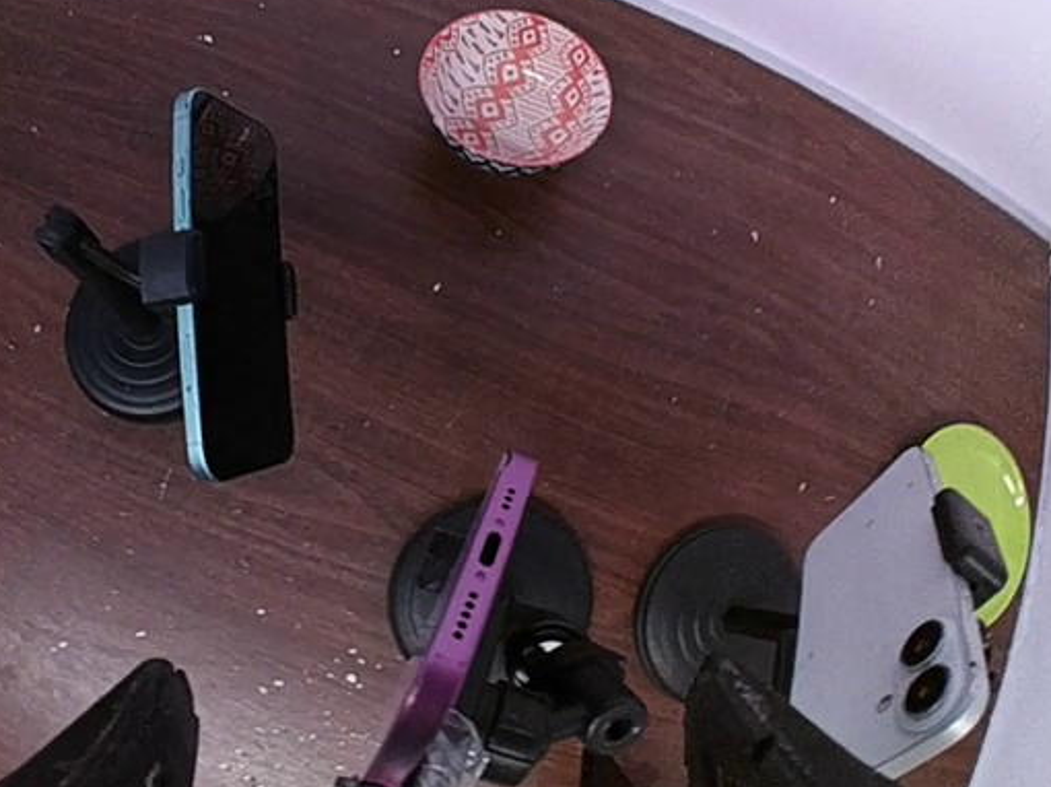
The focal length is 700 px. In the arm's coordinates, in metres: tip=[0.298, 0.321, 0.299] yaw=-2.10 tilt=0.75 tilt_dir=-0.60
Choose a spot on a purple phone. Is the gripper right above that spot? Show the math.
Purple phone: pixel (487, 553)
Going straight down, the gripper lands at: (432, 685)
Error right in the image ~ 0.012 m
Error up in the image ~ 0.022 m
Image right, in the arm's axes = (cos(yaw), sin(yaw)) = (cos(-2.10), sin(-2.10)) = (-0.505, -0.863)
Image up, in the arm's axes = (-sin(yaw), cos(yaw)) = (0.863, -0.505)
Move = error right * image right + error up * image up = 0.012 * (-0.505, -0.863) + 0.022 * (0.863, -0.505) = (0.013, -0.021) m
Target = tip + move = (0.298, 0.321) + (0.013, -0.021) = (0.311, 0.300) m
Distance to move = sqrt(0.013**2 + (-0.021)**2) = 0.025 m
Lined up (within 0.02 m)? 0.025 >= 0.02, so no
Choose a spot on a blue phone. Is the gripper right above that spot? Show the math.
Blue phone: pixel (225, 161)
Going straight down, the gripper lands at: (432, 685)
Error right in the image ~ -0.070 m
Error up in the image ~ 0.167 m
Image right, in the arm's axes = (cos(yaw), sin(yaw)) = (cos(-2.10), sin(-2.10)) = (-0.505, -0.863)
Image up, in the arm's axes = (-sin(yaw), cos(yaw)) = (0.863, -0.505)
Move = error right * image right + error up * image up = -0.070 * (-0.505, -0.863) + 0.167 * (0.863, -0.505) = (0.179, -0.024) m
Target = tip + move = (0.298, 0.321) + (0.179, -0.024) = (0.477, 0.297) m
Distance to move = sqrt(0.179**2 + (-0.024)**2) = 0.181 m
Lined up (within 0.02 m)? 0.181 >= 0.02, so no
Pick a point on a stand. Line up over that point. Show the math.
Stand: pixel (120, 336)
Going straight down, the gripper lands at: (432, 685)
Error right in the image ~ -0.162 m
Error up in the image ~ 0.142 m
Image right, in the arm's axes = (cos(yaw), sin(yaw)) = (cos(-2.10), sin(-2.10)) = (-0.505, -0.863)
Image up, in the arm's axes = (-sin(yaw), cos(yaw)) = (0.863, -0.505)
Move = error right * image right + error up * image up = -0.162 * (-0.505, -0.863) + 0.142 * (0.863, -0.505) = (0.204, 0.068) m
Target = tip + move = (0.298, 0.321) + (0.204, 0.068) = (0.502, 0.389) m
Distance to move = sqrt(0.204**2 + 0.068**2) = 0.215 m
Already lined up (within 0.02 m)? 0.215 >= 0.02, so no
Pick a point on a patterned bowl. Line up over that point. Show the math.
Patterned bowl: pixel (514, 85)
Going straight down, the gripper lands at: (432, 685)
Error right in the image ~ 0.076 m
Error up in the image ~ 0.320 m
Image right, in the arm's axes = (cos(yaw), sin(yaw)) = (cos(-2.10), sin(-2.10)) = (-0.505, -0.863)
Image up, in the arm's axes = (-sin(yaw), cos(yaw)) = (0.863, -0.505)
Move = error right * image right + error up * image up = 0.076 * (-0.505, -0.863) + 0.320 * (0.863, -0.505) = (0.238, -0.227) m
Target = tip + move = (0.298, 0.321) + (0.238, -0.227) = (0.536, 0.094) m
Distance to move = sqrt(0.238**2 + (-0.227)**2) = 0.329 m
Already lined up (within 0.02 m)? 0.329 >= 0.02, so no
